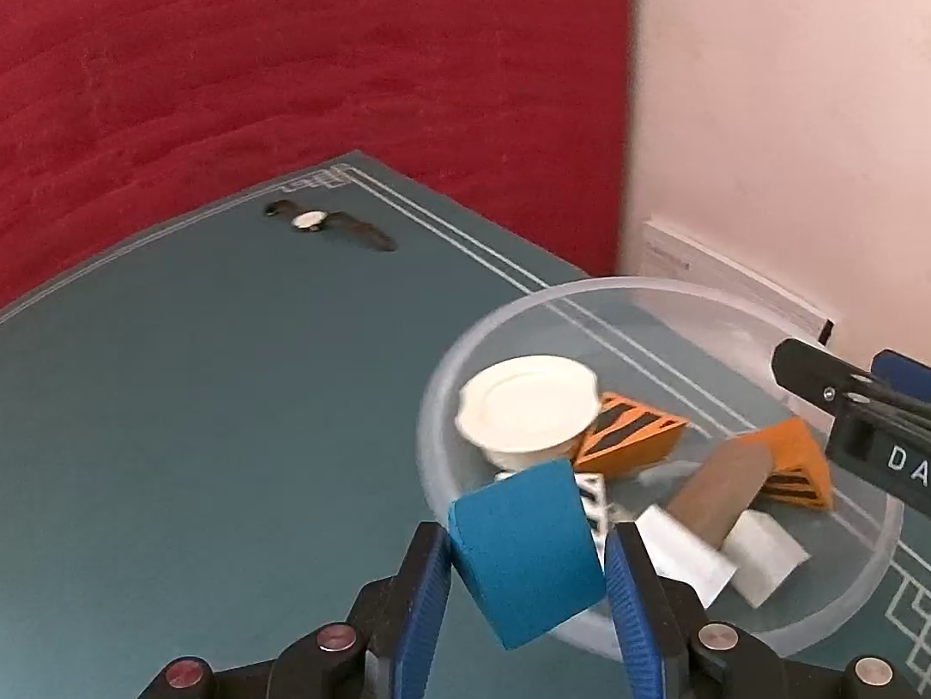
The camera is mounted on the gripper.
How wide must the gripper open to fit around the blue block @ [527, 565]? ~3.0 cm.
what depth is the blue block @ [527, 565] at ~11.2 cm.
